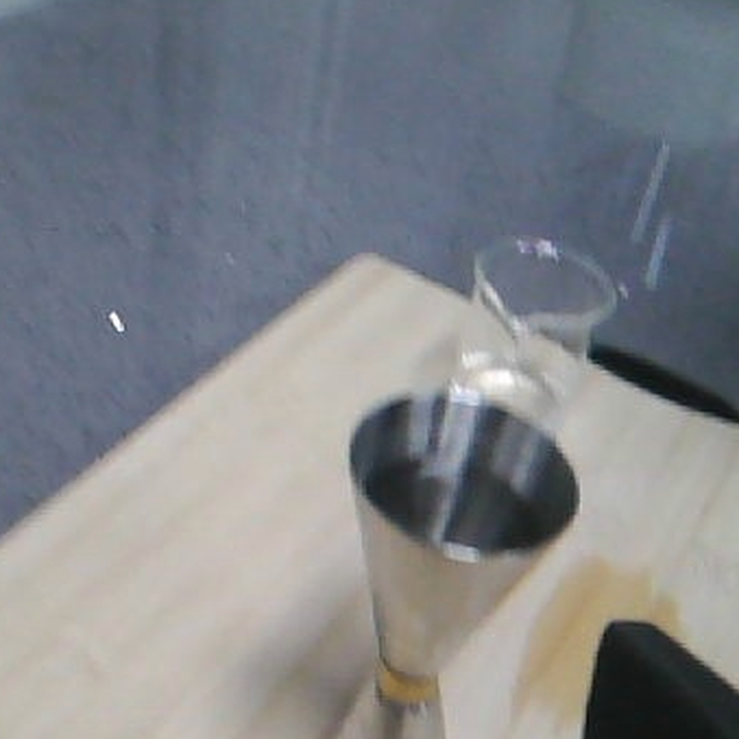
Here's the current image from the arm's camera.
Can you confirm the jaws are lined up with the jigger at (463,491) to within 3 centimeters?
Answer:
no
how much further does the gripper need to advance to be level with the jigger at (463,491)
Reply in plain English.
Answer:
The along-axis distance from the fingertips to the jigger at (463,491) works out to 11.3 centimeters.
